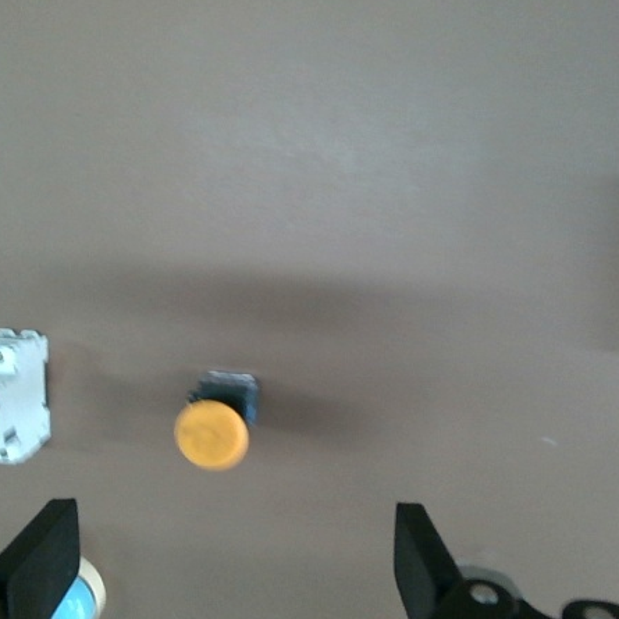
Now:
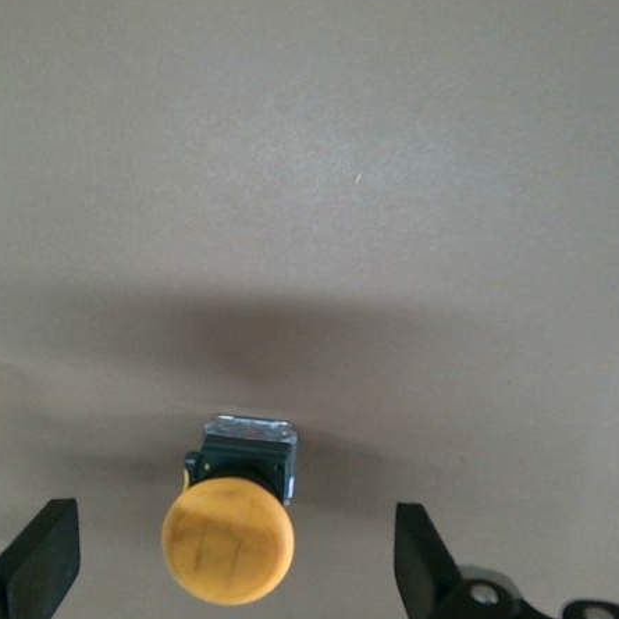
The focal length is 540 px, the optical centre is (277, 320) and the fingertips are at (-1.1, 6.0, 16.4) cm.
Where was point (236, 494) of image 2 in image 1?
[214, 409]
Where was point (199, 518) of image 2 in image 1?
[194, 421]
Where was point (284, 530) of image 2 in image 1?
[241, 428]
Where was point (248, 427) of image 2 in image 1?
[226, 377]
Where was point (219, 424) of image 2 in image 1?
[208, 376]
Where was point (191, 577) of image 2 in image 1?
[190, 452]
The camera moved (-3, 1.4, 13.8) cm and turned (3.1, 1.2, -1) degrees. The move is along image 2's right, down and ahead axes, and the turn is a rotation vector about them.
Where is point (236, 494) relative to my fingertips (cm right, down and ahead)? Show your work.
Same point in image 1: (214, 409)
Lens distortion: small
Without the rotation = (214, 409) rotated by (-3.1, -1.2, 1) degrees = (200, 438)
Parallax in y = 438 - 494 = -56 px
Pixels from centre = 438 - 320 = 118 px
Depth = (focal length * move down - pixels from centre * move ahead) / parallax = (540 * 1.4 - 118 * 13.8) / (-56) = (756 - 1628.4) / (-56) = -872.4 / (-56) = 15.6 cm
Right of the camera = (x - centre x) * depth / focal length = (236 - 277) * 15.6 / 540 = -1.2 cm
Down from the camera = (y - centre y) * depth / focal length = (494 - 320) * 15.6 / 540 = 5.0 cm
Offset = (right, down, depth) - fingertips = (-1.2, 5.0, 15.6) - (-1.1, 6.0, 16.4) = (-0.1, -1.0, -0.8) cm
Between the fingers? maybe
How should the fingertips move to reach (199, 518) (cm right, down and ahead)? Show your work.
Same point in image 1: (194, 421)
Lens distortion: small
Without the rotation = (194, 421) rotated by (-3.1, -1.2, 1) degrees = (179, 450)
Parallax in y = 450 - 518 = -68 px
Pixels from centre = 450 - 320 = 130 px
Depth = (focal length * move down - pixels from centre * move ahead) / parallax = (540 * 1.4 - 130 * 13.8) / (-68) = (756 - 1794) / (-68) = -1038 / (-68) = 15.3 cm
Right of the camera = (x - centre x) * depth / focal length = (199 - 277) * 15.3 / 540 = -2.2 cm
Down from the camera = (y - centre y) * depth / focal length = (518 - 320) * 15.3 / 540 = 5.6 cm
Offset = (right, down, depth) - fingertips = (-2.2, 5.6, 15.3) - (-1.1, 6.0, 16.4) = (-1.1, -0.4, -1.1) cm
Between the fingers? yes
